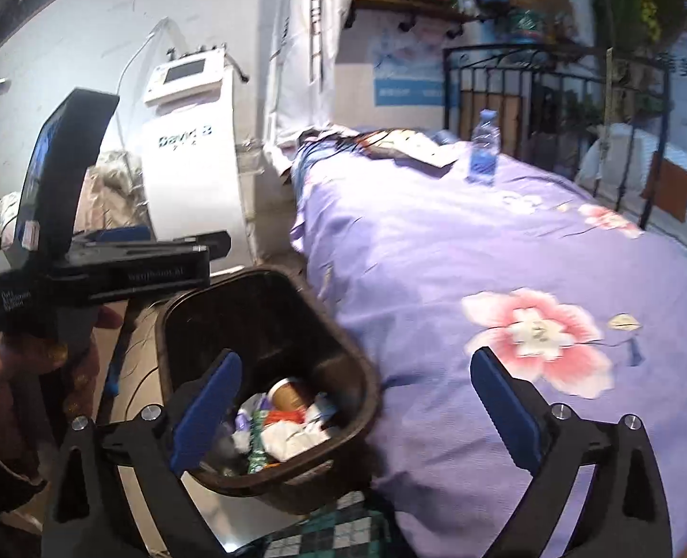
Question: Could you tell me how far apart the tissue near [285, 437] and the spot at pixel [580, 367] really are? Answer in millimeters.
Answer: 352 millimeters

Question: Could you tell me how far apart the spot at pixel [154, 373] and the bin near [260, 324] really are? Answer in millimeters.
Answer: 862 millimeters

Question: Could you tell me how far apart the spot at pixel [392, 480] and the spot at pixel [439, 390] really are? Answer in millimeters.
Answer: 79 millimeters

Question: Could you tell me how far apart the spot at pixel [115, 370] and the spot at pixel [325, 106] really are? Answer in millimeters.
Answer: 1416 millimeters

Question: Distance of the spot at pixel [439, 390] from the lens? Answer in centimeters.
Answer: 20.1 centimeters

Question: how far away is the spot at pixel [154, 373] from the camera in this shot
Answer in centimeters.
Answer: 96.7 centimeters

